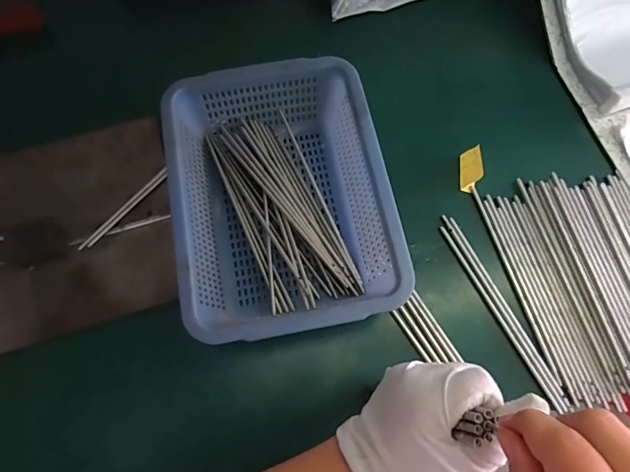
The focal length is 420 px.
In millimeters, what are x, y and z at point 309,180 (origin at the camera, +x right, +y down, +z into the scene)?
(-8, -72, 544)

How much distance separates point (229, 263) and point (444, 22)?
21.33 inches

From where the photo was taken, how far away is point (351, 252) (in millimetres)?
508

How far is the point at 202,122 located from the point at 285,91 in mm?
111

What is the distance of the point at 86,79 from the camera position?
2.634 feet

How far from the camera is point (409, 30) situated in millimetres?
717

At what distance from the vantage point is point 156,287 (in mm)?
465

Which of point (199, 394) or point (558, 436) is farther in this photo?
point (199, 394)

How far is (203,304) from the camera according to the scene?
0.423 m

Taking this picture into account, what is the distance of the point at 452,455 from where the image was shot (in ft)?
0.802

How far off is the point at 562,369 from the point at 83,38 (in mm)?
937

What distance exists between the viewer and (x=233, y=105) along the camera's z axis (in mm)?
510

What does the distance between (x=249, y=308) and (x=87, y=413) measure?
21.8 cm

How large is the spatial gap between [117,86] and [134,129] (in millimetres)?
471

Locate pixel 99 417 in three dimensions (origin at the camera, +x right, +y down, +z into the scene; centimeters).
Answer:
(-24.6, 20.7, 46.7)

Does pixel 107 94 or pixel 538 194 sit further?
pixel 107 94

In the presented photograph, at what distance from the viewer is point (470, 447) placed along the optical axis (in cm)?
24.9

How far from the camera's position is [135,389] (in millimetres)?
473

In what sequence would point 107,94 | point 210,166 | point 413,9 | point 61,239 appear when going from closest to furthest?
point 61,239, point 210,166, point 413,9, point 107,94

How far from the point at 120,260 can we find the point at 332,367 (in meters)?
0.276

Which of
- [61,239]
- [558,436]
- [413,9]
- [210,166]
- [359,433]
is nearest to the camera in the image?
[558,436]

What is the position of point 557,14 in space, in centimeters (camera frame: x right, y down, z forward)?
(32.7, -30.1, 58.0)

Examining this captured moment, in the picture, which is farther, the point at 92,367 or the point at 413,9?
the point at 413,9
